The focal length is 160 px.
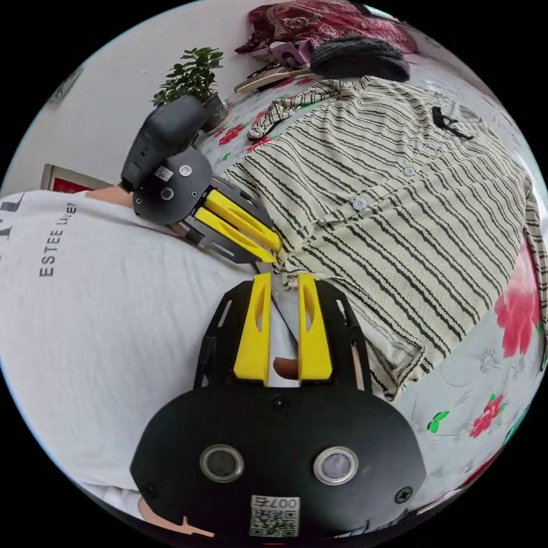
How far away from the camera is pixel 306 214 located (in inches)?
8.22

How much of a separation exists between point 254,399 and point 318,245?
186 millimetres

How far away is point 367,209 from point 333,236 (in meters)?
0.059

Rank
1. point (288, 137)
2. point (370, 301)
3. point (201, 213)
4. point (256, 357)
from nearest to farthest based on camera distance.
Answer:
point (256, 357) < point (201, 213) < point (370, 301) < point (288, 137)

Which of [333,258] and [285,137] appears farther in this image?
[285,137]

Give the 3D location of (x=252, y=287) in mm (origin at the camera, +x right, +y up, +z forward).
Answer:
(-15, -6, 103)

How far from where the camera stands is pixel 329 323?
7.8 centimetres

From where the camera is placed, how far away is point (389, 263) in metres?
0.156

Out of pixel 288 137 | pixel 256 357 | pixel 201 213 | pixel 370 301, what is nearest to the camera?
pixel 256 357

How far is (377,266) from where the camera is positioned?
0.533ft

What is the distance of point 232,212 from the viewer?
138mm

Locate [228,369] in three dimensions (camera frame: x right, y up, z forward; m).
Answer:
(-0.020, -0.038, 0.060)

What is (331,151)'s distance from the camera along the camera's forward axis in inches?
8.44

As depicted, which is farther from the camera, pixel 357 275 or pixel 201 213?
pixel 357 275

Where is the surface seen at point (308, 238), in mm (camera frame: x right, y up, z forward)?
(44, 54, 206)

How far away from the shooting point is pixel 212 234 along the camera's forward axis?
0.129 m

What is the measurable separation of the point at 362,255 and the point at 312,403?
0.568 ft

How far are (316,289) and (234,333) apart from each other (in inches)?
2.20

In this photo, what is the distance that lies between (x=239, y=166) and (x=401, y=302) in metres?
0.398

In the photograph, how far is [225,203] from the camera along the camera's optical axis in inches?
5.26

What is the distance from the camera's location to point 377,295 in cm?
15.7

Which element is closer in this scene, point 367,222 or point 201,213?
point 201,213

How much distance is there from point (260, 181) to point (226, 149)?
0.294m
